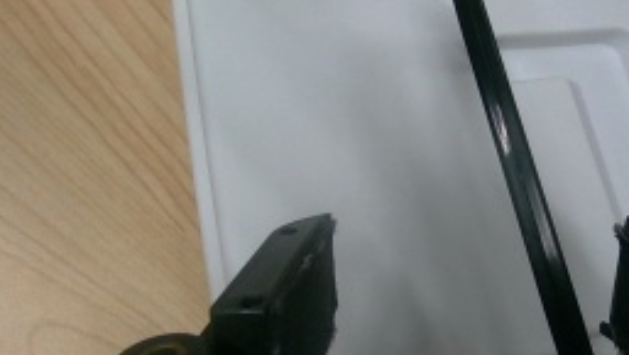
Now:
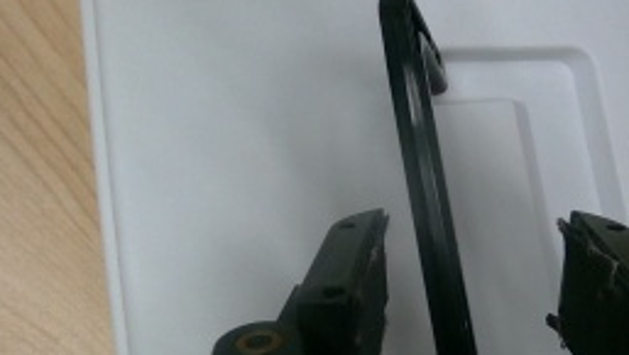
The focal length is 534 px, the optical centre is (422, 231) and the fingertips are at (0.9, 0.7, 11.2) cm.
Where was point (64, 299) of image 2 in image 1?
[164, 287]
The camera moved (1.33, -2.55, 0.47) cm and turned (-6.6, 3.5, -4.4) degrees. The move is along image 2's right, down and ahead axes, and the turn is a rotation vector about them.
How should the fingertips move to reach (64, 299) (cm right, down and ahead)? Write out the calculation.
In image 1: (164, 287)
Lens distortion: small
Without the rotation = (164, 287) rotated by (6.6, -3.5, 4.4) degrees = (122, 204)
Shift in y = 204 − 299 = -95 px
Pixels from centre = 204 − 231 = -27 px
Depth = (focal length × move down − pixels from centre × move ahead) ÷ shift = (534 × (-2.55) − (-27) × 0.47) ÷ (-95) = (-1361.7 − (-12.69)) ÷ (-95) = -1349.01 ÷ (-95) = 14.2 cm
Right of the camera = (x − centre x) × depth ÷ focal length = (64 − 422) × 14.2 ÷ 534 = -9.5 cm
Down from the camera = (y − centre y) × depth ÷ focal length = (299 − 231) × 14.2 ÷ 534 = 1.8 cm
From the fingertips = (right, down, depth) − fingertips = (-9.5, 1.8, 14.2) − (0.9, 0.7, 11.2) = (-10.4, 1.1, 3.0) cm
Would closing now pinch that exact spot? no
